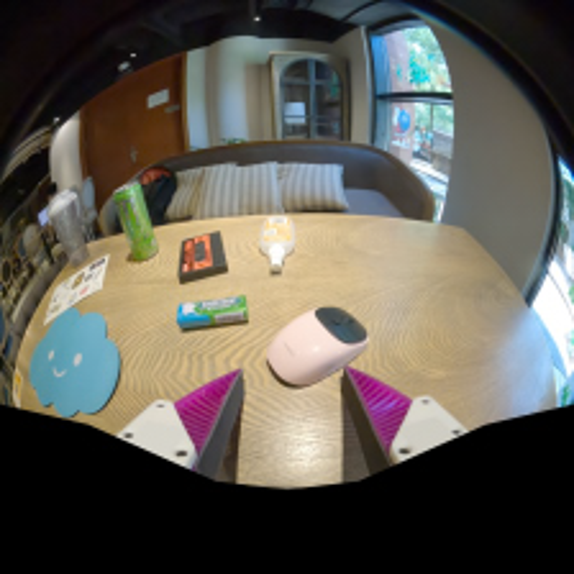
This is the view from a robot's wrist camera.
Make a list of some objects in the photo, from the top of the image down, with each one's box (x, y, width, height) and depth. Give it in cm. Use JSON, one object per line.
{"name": "gray sofa", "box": [100, 141, 336, 95], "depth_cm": 119.3}
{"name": "striped pillow", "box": [192, 161, 92, 59], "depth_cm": 102.9}
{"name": "striped pillow", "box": [279, 164, 69, 49], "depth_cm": 102.6}
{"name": "striped pillow", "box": [164, 167, 41, 53], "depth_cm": 116.8}
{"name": "green can", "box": [113, 182, 46, 79], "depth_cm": 29.2}
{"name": "white orange bottle", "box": [259, 215, 36, 59], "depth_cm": 36.4}
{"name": "pink hair removal device", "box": [266, 308, 103, 79], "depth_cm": 19.6}

